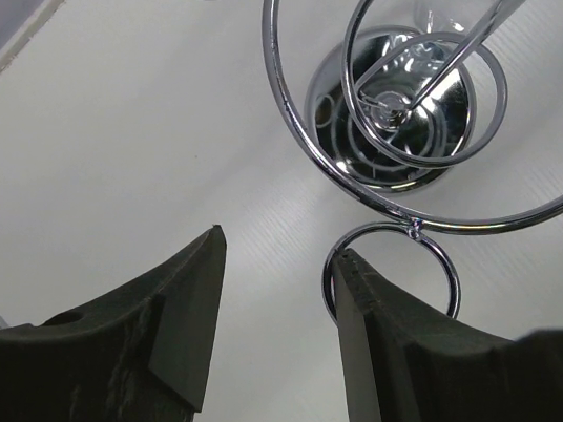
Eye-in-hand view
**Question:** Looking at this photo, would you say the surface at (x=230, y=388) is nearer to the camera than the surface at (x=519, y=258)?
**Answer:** no

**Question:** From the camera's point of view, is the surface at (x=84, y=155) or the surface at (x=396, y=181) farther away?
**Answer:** surface at (x=84, y=155)

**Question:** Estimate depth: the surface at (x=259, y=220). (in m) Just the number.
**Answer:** 0.392

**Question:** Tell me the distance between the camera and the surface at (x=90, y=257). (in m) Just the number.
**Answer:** 0.427

